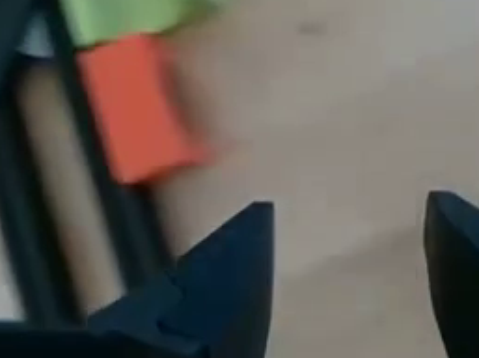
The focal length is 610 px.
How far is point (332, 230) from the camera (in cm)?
26.6
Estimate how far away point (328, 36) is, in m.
0.27
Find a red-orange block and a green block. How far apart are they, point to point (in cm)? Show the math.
Red-orange block: pixel (151, 148), depth ~ 26.3 cm
Green block: pixel (151, 0), depth ~ 28.5 cm
Gap in the image plane ~ 6.9 cm
Depth gap = 28.5 - 26.3 = 2.2 cm
Straight-line distance = sqrt(gap in the image plane**2 + depth gap**2) = sqrt(6.9**2 + 2.2**2) = 7.2 cm
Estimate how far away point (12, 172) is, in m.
0.30
